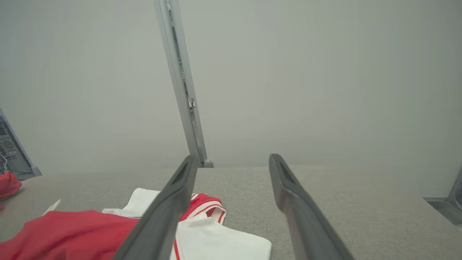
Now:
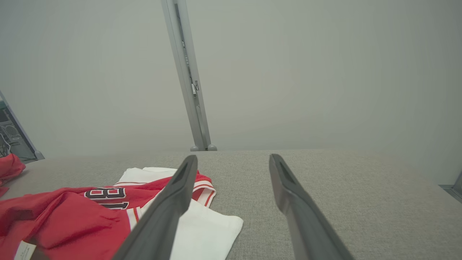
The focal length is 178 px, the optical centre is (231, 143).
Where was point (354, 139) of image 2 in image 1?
[347, 153]
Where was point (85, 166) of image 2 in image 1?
[81, 184]
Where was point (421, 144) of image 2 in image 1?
[413, 157]
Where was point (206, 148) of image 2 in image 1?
[203, 163]
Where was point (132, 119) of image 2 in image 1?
[129, 134]
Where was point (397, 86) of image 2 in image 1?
[387, 102]
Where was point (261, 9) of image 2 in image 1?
[253, 31]
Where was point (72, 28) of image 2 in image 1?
[71, 47]
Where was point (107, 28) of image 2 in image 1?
[106, 48]
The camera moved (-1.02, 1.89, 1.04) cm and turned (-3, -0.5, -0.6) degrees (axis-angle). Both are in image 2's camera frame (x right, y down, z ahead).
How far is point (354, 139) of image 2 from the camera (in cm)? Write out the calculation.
Match in image 1: (347, 153)
Lens distortion: small
Corrected for the turn = (347, 153) rotated by (3, 0.5, 0.6) degrees = (349, 145)
Parallax in y = 145 − 139 = 6 px, too small to triangulate
Depth by eye ≈ 61.5 cm
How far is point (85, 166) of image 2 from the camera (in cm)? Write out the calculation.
Match in image 1: (81, 184)
Lens distortion: small
Corrected for the turn = (81, 184) rotated by (3, 0.5, 0.6) degrees = (85, 173)
Parallax in y = 173 − 166 = 7 px, too small to triangulate
Depth by eye ≈ 42.2 cm
